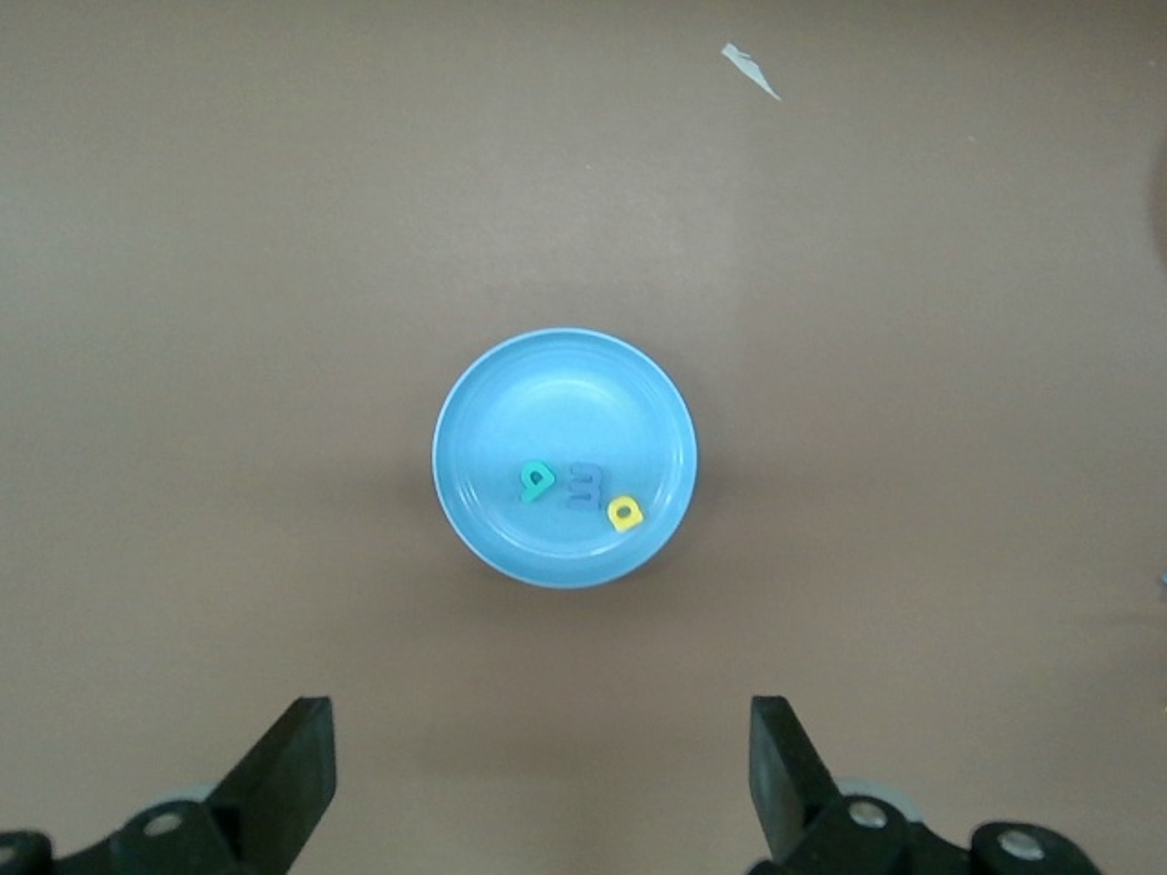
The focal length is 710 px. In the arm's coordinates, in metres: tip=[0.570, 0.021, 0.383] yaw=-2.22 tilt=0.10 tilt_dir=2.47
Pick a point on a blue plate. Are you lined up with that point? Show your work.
Blue plate: pixel (566, 442)
Going straight down, the gripper lands at: (577, 433)
Offset right in the picture ≈ -0.009 m
Offset up in the picture ≈ -0.005 m
Picture right, in the arm's axes = (cos(yaw), sin(yaw)) = (cos(-2.22), sin(-2.22)) = (-0.605, -0.797)
Picture up, in the arm's axes = (-sin(yaw), cos(yaw)) = (0.797, -0.605)
Move = offset right * picture right + offset up * picture up = -0.009 * (-0.605, -0.797) + (-0.005) * (0.797, -0.605) = (0.001, 0.010) m
Target = tip + move = (0.570, 0.021) + (0.001, 0.010) = (0.571, 0.031) m
Distance to move = sqrt(0.001^2 + 0.010^2) = 0.010 m
Lined up (within 0.02 m)? 0.010 < 0.02, so yes
